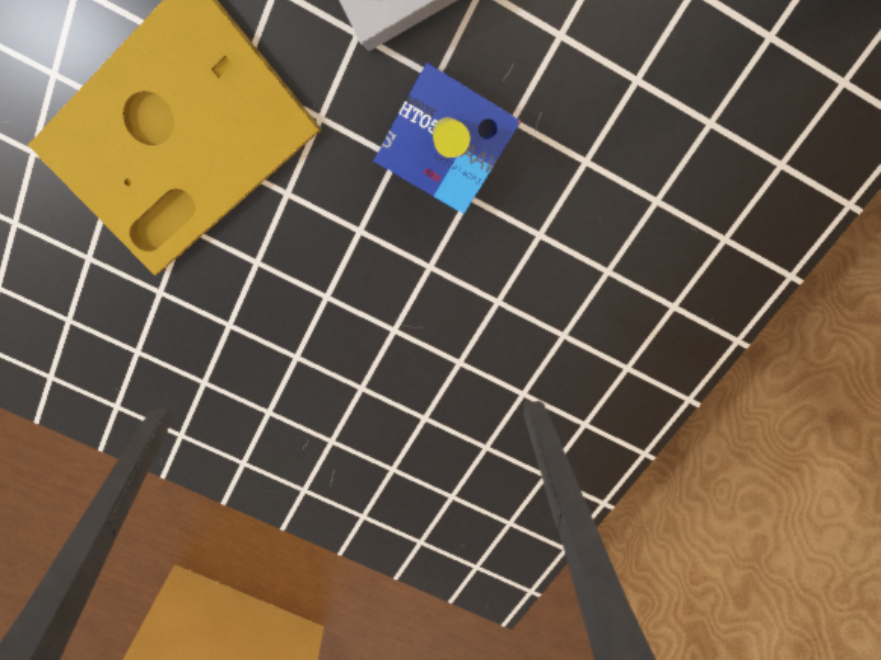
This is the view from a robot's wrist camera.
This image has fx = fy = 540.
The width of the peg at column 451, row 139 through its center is 18 millimetres.
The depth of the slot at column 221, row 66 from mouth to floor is 4 millimetres.
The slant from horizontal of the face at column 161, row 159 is 0 deg.
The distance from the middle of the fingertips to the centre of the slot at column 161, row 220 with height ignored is 158 millimetres.
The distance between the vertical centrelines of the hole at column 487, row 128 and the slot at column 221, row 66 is 167 millimetres.
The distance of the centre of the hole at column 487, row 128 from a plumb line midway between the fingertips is 89 millimetres.
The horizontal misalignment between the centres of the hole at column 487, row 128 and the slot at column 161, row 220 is 224 millimetres.
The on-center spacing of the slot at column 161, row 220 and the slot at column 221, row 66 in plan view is 110 millimetres.
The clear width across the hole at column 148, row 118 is 33 millimetres.
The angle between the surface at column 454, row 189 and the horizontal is 0 deg.
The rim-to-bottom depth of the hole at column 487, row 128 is 21 millimetres.
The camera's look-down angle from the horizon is 67 deg.
